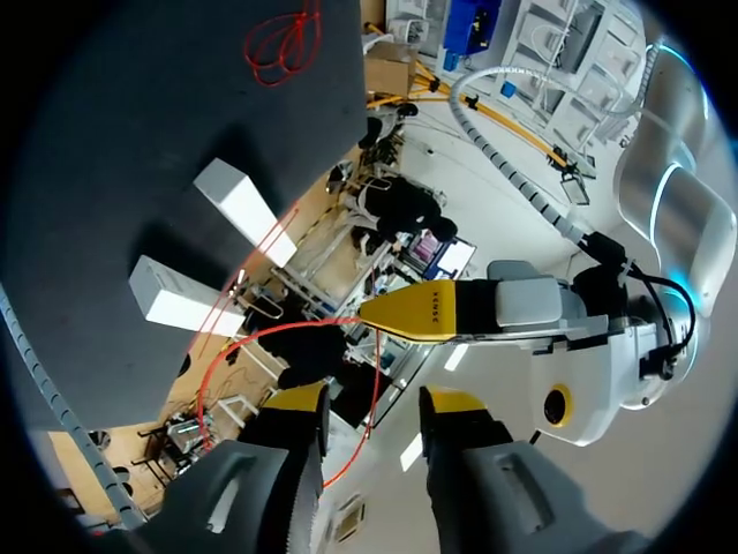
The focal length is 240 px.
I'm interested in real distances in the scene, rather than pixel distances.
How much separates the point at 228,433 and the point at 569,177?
5621mm

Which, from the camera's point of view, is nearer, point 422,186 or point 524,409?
point 524,409

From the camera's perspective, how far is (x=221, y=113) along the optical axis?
0.886ft

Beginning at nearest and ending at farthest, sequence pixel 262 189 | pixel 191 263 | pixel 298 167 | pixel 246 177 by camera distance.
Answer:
pixel 246 177, pixel 191 263, pixel 262 189, pixel 298 167

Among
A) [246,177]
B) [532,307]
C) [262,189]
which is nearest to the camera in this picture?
[532,307]

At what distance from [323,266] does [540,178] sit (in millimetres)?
2846

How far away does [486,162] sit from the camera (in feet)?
7.231

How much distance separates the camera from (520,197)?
2298 mm

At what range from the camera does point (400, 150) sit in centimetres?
281.0

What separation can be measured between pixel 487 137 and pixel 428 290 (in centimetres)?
254.7

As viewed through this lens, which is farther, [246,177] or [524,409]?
[524,409]

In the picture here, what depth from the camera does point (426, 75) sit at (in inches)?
47.32

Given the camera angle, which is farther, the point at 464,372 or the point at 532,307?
the point at 464,372

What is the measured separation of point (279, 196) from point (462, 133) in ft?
7.589

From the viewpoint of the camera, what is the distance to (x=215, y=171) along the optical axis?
0.311 meters

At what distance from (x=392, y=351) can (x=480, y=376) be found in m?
3.436

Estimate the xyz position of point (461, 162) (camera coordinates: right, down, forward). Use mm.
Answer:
(994, -1377, 2428)

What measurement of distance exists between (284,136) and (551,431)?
1.994 feet

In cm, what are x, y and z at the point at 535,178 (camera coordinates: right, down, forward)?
(163.7, -105.9, 192.2)

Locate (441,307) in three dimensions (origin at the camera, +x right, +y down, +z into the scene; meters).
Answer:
(0.029, 0.011, 0.104)

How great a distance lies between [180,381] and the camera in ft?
5.020

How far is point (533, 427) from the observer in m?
1.419

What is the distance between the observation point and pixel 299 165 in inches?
21.09
